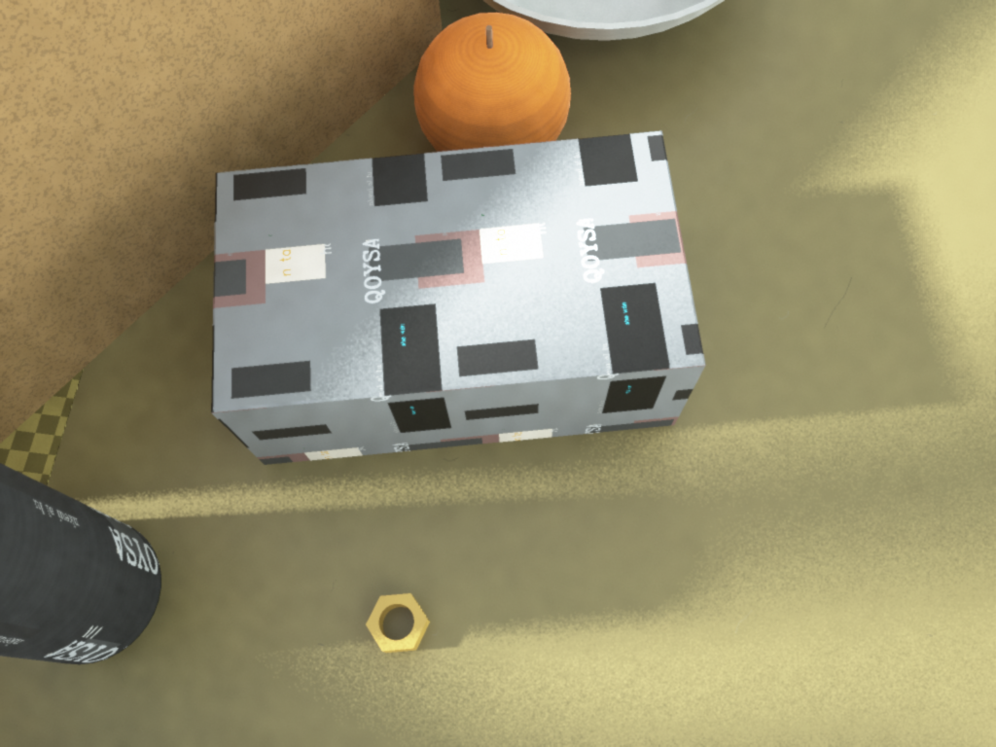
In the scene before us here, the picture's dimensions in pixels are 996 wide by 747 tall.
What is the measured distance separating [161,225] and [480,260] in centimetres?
13.4

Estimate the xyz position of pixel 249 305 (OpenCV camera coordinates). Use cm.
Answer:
(-8.4, -2.3, 31.1)

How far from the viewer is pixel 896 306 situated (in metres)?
0.378

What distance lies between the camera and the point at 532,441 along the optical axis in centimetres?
36.2

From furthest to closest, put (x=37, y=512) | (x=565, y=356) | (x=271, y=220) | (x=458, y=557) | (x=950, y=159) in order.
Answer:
1. (x=950, y=159)
2. (x=458, y=557)
3. (x=271, y=220)
4. (x=565, y=356)
5. (x=37, y=512)

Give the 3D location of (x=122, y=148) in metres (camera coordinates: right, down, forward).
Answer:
(-0.129, -0.078, 0.315)

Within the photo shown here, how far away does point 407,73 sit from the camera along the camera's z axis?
42.4 cm

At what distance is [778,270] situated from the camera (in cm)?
38.5

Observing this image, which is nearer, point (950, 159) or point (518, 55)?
point (518, 55)

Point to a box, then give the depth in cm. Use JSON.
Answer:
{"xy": [451, 299], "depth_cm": 31.0}

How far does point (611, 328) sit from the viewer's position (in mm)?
305

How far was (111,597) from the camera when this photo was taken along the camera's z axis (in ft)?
0.991

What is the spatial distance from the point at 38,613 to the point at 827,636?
263mm

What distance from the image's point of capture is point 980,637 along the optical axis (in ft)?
1.088

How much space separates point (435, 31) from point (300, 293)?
0.567ft

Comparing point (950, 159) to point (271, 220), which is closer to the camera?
point (271, 220)

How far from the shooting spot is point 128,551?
0.317m

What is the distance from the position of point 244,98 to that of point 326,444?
0.442 feet
